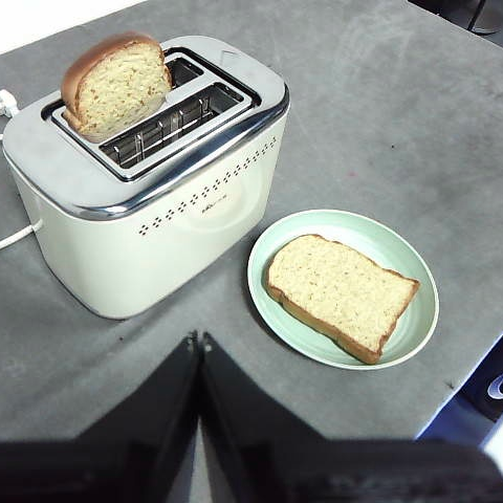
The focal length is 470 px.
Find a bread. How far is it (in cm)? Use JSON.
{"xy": [327, 283], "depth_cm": 50.4}
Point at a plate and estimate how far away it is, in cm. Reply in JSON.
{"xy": [369, 236], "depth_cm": 56.6}
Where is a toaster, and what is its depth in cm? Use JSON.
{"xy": [135, 210], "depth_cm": 36.0}
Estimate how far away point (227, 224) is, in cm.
48.9
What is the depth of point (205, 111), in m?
0.460
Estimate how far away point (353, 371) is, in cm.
47.6
